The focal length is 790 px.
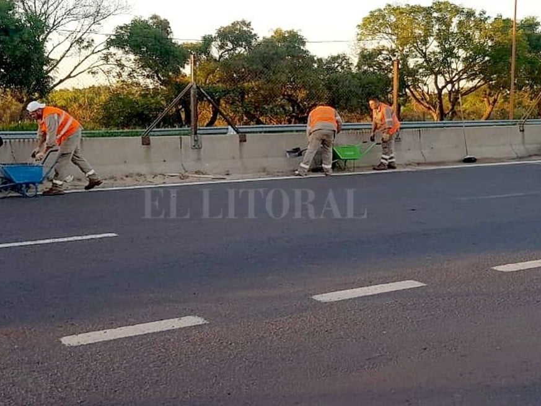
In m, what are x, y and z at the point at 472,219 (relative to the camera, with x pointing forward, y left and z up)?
(9.44, -2.39, -0.20)

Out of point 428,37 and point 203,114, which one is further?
point 428,37

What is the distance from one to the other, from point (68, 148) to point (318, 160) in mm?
5162

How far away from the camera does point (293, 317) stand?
17.6 ft

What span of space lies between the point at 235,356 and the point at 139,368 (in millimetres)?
572

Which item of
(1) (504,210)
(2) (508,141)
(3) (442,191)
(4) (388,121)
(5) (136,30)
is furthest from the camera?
(5) (136,30)

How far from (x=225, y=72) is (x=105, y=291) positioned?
98.3 ft

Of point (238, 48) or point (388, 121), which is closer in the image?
point (388, 121)

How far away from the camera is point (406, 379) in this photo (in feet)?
14.1

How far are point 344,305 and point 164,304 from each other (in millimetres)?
1274

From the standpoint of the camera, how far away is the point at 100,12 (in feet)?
112

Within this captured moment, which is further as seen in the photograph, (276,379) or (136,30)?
(136,30)

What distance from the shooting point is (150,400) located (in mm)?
3944

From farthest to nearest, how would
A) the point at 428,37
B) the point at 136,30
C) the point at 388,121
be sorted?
the point at 428,37
the point at 136,30
the point at 388,121

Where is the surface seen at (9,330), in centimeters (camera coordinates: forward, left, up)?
(496, 164, -80)

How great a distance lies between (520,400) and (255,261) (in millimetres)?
3392

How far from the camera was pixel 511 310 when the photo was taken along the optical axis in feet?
18.3

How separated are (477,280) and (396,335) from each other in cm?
168

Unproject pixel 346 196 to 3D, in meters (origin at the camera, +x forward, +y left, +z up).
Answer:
(11.37, -1.09, 0.09)

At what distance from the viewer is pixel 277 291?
604 centimetres

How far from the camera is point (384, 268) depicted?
22.3 ft

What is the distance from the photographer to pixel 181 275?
649cm

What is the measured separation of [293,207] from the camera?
10.4m
